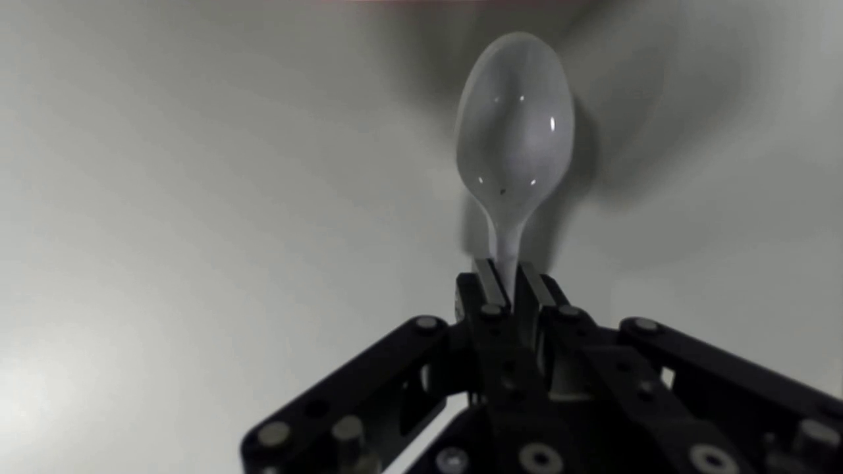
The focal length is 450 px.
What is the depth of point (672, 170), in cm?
15.2
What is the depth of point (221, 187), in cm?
19.2
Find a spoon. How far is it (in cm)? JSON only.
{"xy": [517, 126], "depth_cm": 15.3}
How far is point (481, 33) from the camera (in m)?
0.15
